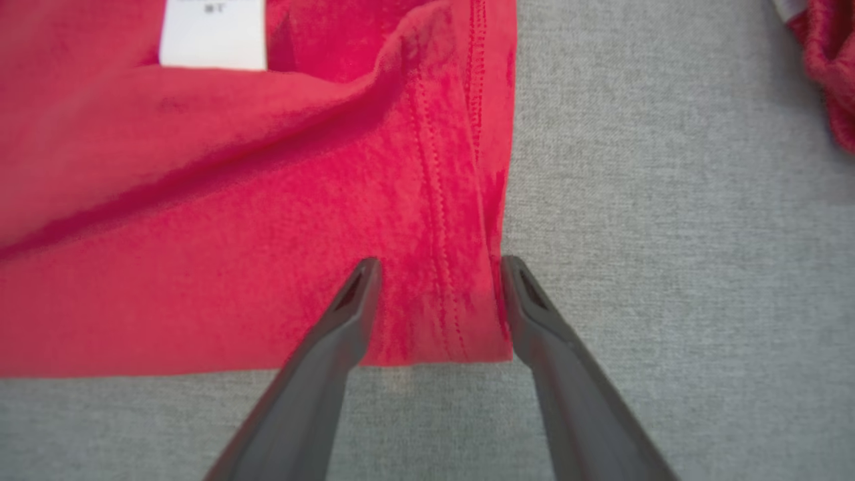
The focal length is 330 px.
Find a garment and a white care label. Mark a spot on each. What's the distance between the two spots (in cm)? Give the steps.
Garment: pixel (209, 184), depth ≈ 10.8 cm
White care label: pixel (212, 35), depth ≈ 8.4 cm
Difference in the image plane ≈ 3.9 cm
Depth difference = 10.8 - 8.4 = 2.4 cm
Distance = √(difference in the image plane² + depth difference²) = √(3.9² + 2.4²) = 4.6 cm
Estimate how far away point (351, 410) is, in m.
0.107
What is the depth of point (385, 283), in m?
0.108
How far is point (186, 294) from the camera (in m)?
0.108
